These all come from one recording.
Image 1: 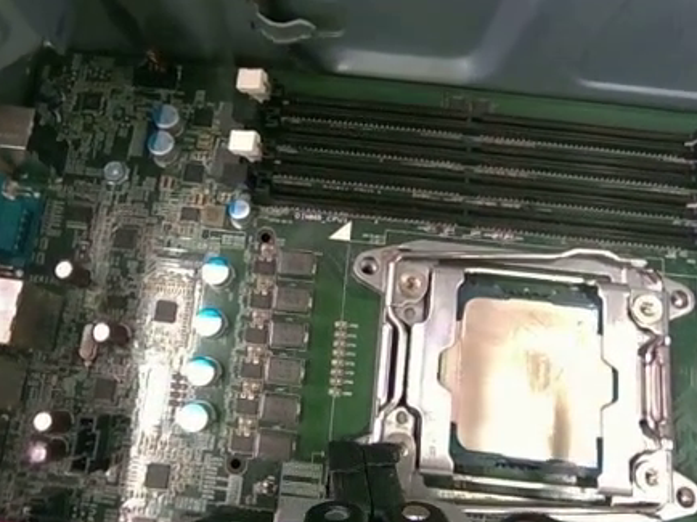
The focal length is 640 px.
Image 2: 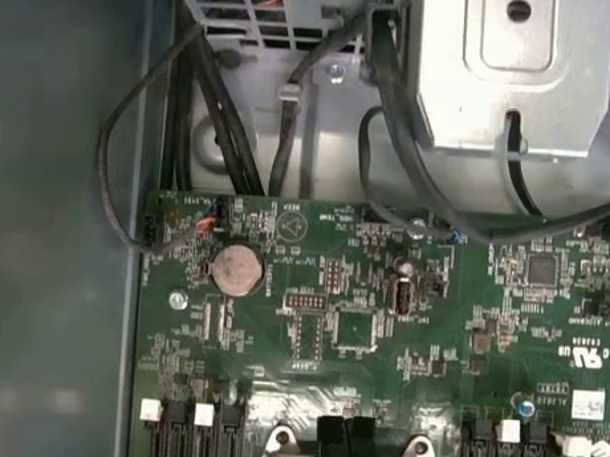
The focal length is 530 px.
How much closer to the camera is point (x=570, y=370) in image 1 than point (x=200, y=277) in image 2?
3.1 cm

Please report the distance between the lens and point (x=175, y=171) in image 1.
19.7 cm

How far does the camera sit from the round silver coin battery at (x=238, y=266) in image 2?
20.8 cm

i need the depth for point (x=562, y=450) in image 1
17.9 cm

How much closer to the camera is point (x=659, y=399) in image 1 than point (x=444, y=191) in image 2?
3.9 cm

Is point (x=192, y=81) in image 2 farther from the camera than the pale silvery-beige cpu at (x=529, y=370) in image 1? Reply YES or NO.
YES

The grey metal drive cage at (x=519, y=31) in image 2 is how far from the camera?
13.1 cm

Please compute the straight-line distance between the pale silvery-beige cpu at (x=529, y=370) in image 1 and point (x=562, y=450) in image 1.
2.3 cm

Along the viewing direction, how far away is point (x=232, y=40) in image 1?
19.3 cm

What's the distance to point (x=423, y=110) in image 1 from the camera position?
20.3 cm

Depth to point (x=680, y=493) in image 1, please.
18.5 cm

